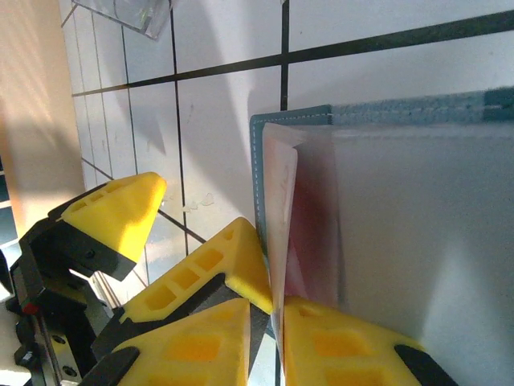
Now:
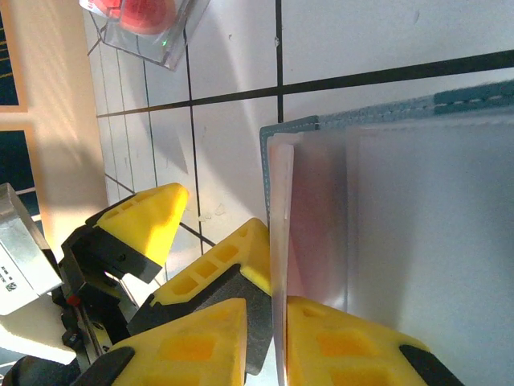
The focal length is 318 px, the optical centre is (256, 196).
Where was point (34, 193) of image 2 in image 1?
[3, 177]
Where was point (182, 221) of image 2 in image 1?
[164, 211]
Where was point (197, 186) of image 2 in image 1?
[182, 174]
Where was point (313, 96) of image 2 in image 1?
[328, 64]
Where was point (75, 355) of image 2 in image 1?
[30, 377]
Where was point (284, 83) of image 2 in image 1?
[291, 49]
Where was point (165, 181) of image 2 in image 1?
[145, 168]
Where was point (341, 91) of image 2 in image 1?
[367, 57]
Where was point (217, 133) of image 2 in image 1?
[205, 112]
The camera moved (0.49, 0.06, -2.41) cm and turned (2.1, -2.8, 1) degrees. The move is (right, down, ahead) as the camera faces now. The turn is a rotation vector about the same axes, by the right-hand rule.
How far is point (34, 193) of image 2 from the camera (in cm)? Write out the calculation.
In image 1: (3, 177)
Lens distortion: small
Corrected for the turn = (3, 177) rotated by (-2.1, 2.8, -1) degrees = (28, 193)
Shift in x = 28 - 34 = -6 px, too small to triangulate
Depth by eye: about 58.8 cm
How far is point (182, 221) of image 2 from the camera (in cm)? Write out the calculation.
In image 1: (164, 211)
Lens distortion: small
Corrected for the turn = (164, 211) rotated by (-2.1, 2.8, -1) degrees = (181, 224)
Shift in y = 224 - 221 = 3 px, too small to triangulate
Depth by eye: about 27.5 cm
